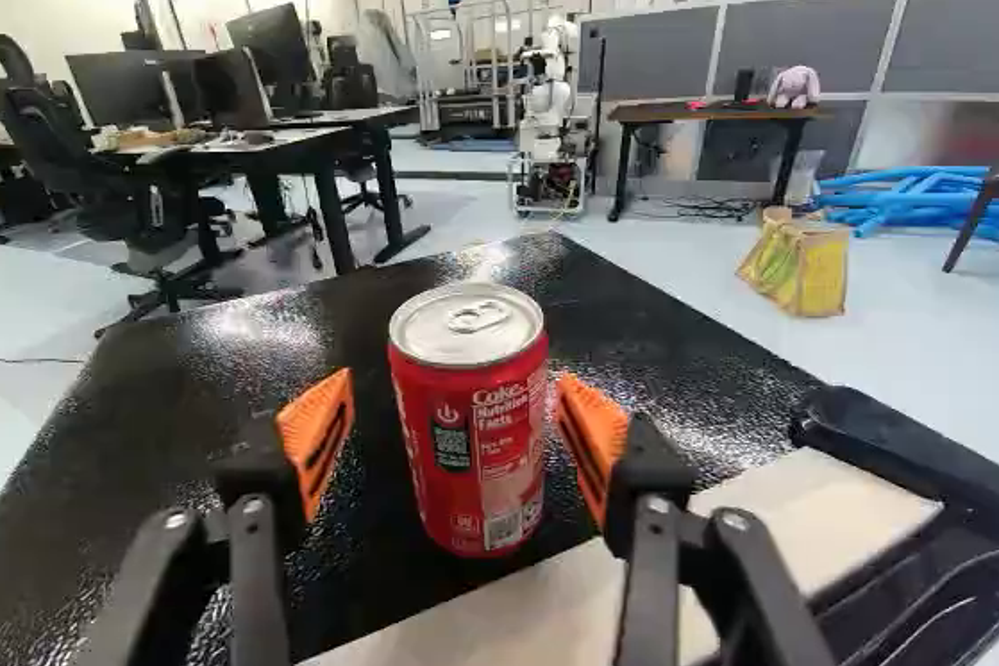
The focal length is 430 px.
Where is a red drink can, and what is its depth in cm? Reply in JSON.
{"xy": [474, 445], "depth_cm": 14.5}
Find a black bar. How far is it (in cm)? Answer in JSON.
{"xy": [890, 445], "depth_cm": 19.4}
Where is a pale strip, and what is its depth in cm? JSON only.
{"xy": [488, 652], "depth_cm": 15.2}
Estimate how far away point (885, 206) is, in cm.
229.4
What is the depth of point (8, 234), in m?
3.79
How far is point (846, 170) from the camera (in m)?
2.62
